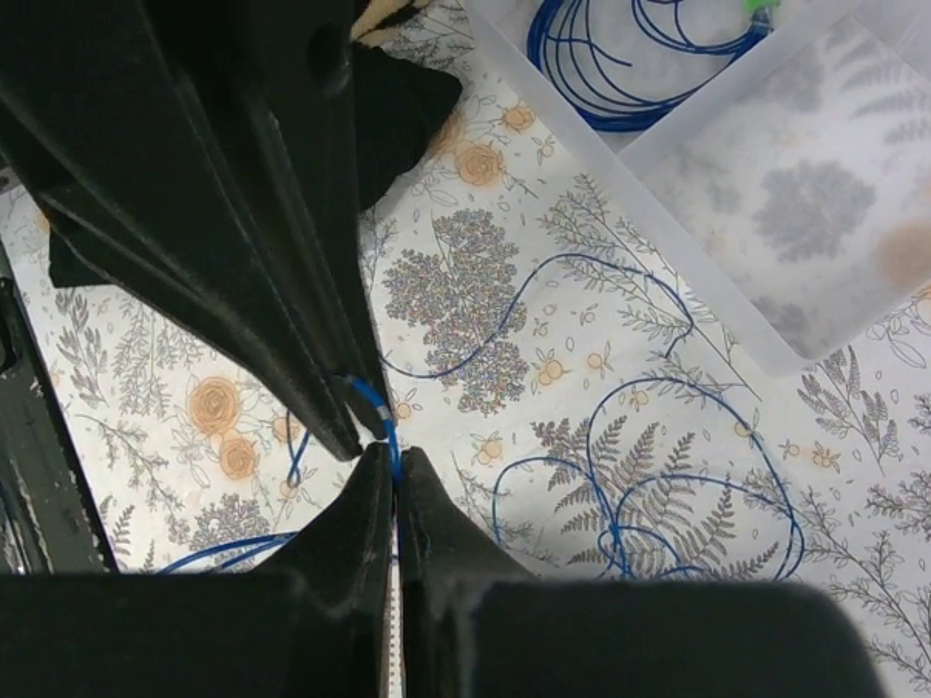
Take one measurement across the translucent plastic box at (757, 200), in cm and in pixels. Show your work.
Physical size ≈ 17.2 cm
Opposite edges: (757, 47), (757, 360)
Apparent size = 360 - 47 = 313 px
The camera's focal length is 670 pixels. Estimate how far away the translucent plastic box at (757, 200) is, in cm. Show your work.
Distance = focal length · physical size / apparent size = 670 · 17.2 / 313 = 36.8 cm
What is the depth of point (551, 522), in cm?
39.1
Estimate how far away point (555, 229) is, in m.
0.413
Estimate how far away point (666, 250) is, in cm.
38.0
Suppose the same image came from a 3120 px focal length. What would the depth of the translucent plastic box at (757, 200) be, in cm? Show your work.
Distance = focal length · physical size / apparent size = 3120 · 17.2 / 313 = 171.5 cm
